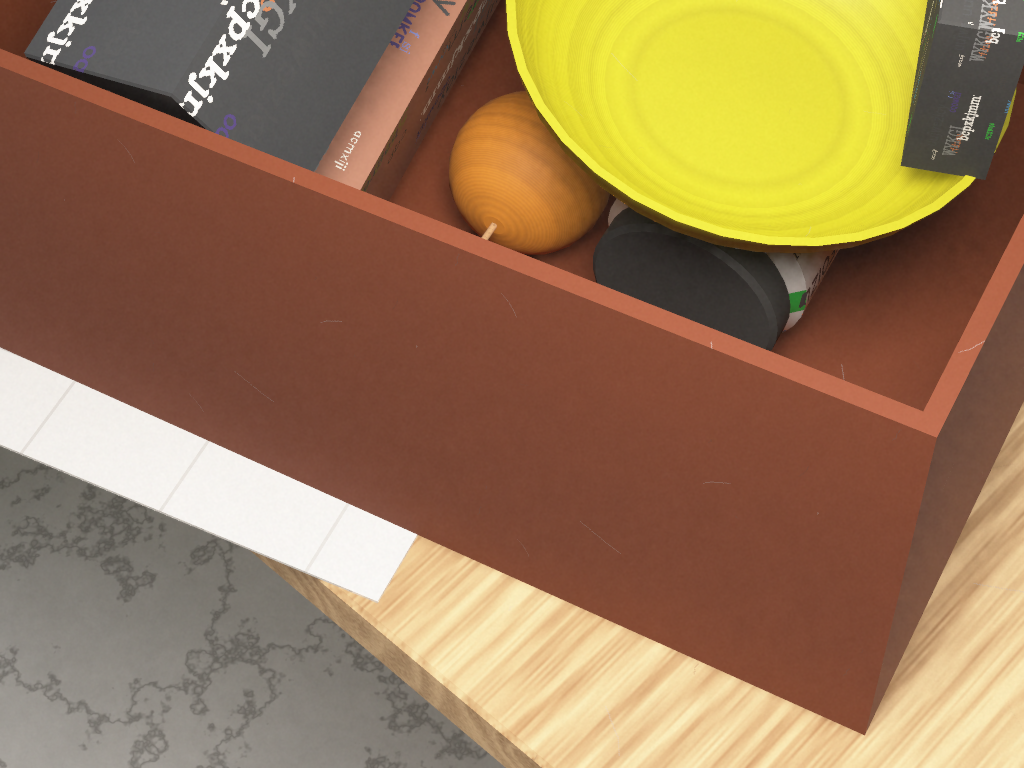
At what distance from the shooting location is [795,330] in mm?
743

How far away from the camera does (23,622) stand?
143.4cm

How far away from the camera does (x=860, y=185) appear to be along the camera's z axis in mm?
680

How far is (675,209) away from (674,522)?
112mm

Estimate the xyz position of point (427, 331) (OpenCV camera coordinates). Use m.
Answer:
(-0.025, -0.015, 0.595)

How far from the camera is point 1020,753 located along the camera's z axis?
646 millimetres

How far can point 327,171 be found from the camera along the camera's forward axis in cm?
68.5

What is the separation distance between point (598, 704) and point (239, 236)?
0.635ft

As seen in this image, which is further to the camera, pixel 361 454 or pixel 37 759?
pixel 37 759

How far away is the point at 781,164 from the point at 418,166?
0.559 ft

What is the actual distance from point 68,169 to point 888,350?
301mm

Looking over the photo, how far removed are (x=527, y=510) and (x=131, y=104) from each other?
178 mm

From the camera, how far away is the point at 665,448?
1.900 feet

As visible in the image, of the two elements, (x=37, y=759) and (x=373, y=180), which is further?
(x=37, y=759)

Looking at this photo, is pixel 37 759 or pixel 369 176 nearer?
pixel 369 176

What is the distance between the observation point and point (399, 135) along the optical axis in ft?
2.338

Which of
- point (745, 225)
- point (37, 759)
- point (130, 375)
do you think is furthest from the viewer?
point (37, 759)

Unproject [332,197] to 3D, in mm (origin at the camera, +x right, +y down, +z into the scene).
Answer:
(-50, -52, 566)

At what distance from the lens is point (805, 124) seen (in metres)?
0.695

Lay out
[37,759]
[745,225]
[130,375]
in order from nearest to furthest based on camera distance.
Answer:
[745,225] < [130,375] < [37,759]

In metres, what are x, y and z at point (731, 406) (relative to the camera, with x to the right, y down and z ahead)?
(0.060, 0.006, 0.547)

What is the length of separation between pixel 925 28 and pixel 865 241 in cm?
7.6

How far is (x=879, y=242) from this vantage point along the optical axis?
766 mm
